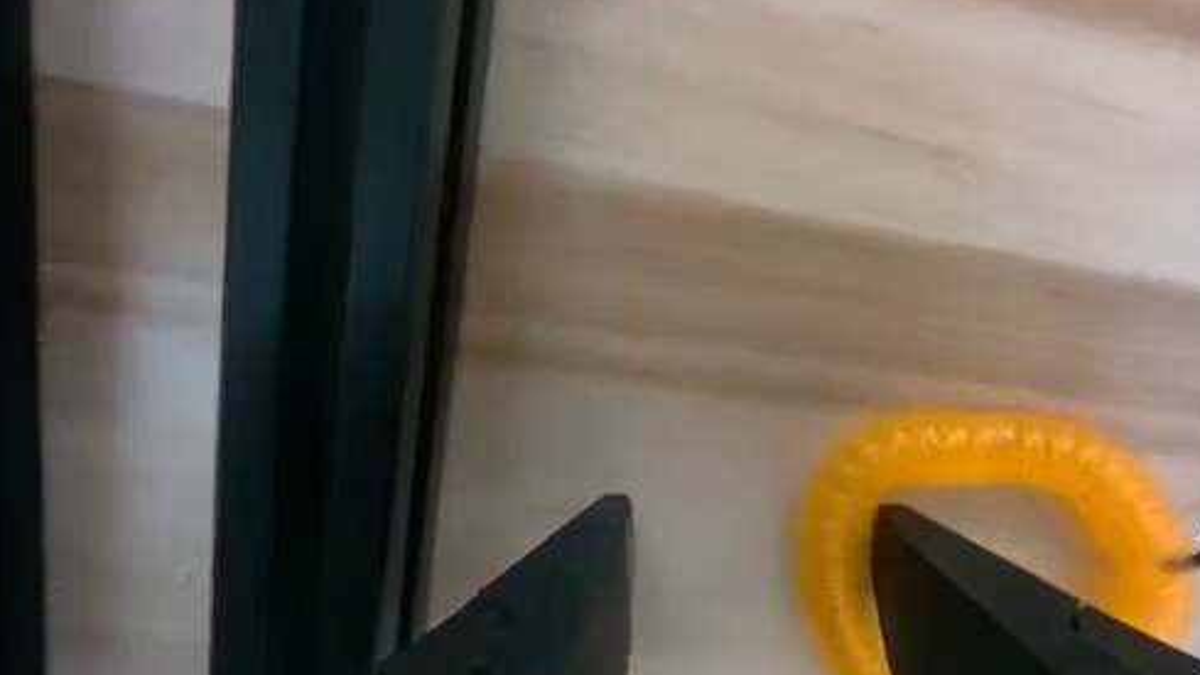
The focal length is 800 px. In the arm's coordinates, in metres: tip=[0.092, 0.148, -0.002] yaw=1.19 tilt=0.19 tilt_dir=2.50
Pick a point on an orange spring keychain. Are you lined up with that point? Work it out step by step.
Orange spring keychain: at (985, 450)
Spot straight below the gripper: (757, 523)
Offset right in the image ≈ 0.032 m
Offset up in the image ≈ 0.011 m
Image right, in the arm's axes = (cos(yaw), sin(yaw)) = (cos(1.19), sin(1.19)) = (0.372, 0.928)
Image up, in the arm's axes = (-sin(yaw), cos(yaw)) = (-0.928, 0.372)
Move = offset right × image right + offset up × image up = 0.032 × (0.372, 0.928) + 0.011 × (-0.928, 0.372) = (0.002, 0.034) m
Goal = tip + move = (0.092, 0.148) + (0.002, 0.034) = (0.094, 0.182) m
Distance to move = √(0.002² + 0.034²) = 0.034 m
Lined up (within 0.02 m)? 0.034 ≥ 0.02, so no
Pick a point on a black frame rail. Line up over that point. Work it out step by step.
Black frame rail: at (364, 20)
Spot straight below the gripper: (757, 523)
Offset right in the image ≈ -0.048 m
Offset up in the image ≈ 0.065 m
Image right, in the arm's axes = (cos(yaw), sin(yaw)) = (cos(1.19), sin(1.19)) = (0.372, 0.928)
Image up, in the arm's axes = (-sin(yaw), cos(yaw)) = (-0.928, 0.372)
Move = offset right × image right + offset up × image up = -0.048 × (0.372, 0.928) + 0.065 × (-0.928, 0.372) = (-0.078, -0.020) m
Goal = tip + move = (0.092, 0.148) + (-0.078, -0.020) = (0.014, 0.128) m
Distance to move = √((-0.078)² + (-0.020)²) = 0.081 m
Lined up already (within 0.02 m)? 0.081 ≥ 0.02, so no
